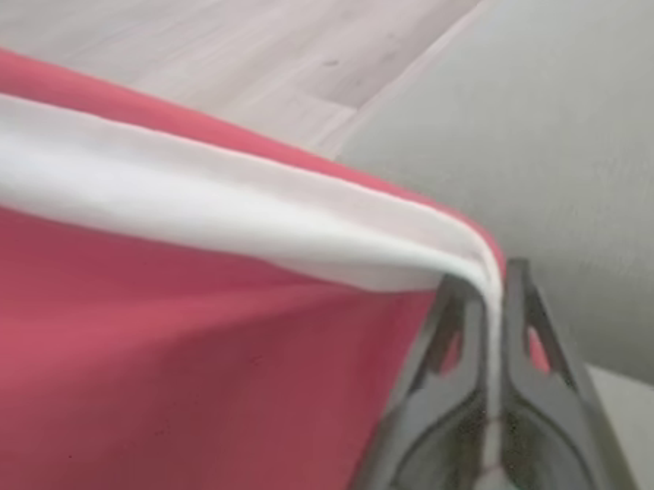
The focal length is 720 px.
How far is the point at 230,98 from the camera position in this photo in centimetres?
152.1

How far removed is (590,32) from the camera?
2.947ft

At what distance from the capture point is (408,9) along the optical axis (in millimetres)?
1835

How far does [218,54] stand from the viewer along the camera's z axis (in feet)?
5.46

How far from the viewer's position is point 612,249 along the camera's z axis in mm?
622

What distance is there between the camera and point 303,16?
5.949ft

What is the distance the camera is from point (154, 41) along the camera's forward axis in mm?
1725
